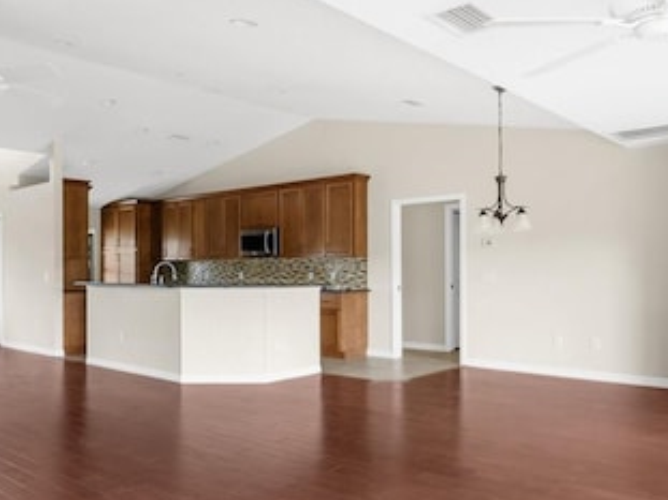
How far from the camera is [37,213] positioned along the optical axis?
874 cm

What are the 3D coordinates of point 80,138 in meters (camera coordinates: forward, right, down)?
(8.28, -3.37, -1.48)

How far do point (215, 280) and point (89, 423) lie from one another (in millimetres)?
5636

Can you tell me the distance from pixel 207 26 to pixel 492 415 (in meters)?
3.72

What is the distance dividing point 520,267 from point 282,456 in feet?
14.9

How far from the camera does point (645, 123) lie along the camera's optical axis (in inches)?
235

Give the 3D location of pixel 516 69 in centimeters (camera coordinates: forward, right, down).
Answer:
(415, 106, -107)

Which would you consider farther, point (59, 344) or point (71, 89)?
point (59, 344)

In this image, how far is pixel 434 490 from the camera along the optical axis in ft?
11.6

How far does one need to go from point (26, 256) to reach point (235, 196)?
10.5 ft

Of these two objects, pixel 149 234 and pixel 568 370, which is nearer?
pixel 568 370

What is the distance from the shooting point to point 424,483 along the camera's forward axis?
3.64 m

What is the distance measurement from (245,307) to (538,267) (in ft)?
10.9

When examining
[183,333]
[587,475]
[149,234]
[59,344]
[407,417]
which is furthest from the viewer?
[149,234]

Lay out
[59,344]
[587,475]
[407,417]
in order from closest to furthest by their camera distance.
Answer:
[587,475] < [407,417] < [59,344]

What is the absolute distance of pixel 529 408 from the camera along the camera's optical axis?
5721 mm

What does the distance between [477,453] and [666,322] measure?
139 inches

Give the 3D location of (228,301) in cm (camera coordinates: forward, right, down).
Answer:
(669, -112, 55)

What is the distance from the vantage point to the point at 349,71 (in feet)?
18.4

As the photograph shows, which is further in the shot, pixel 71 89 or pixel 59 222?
pixel 59 222

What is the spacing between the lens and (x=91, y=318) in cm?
775

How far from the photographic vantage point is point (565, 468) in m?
4.04

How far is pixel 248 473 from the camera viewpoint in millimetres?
3698
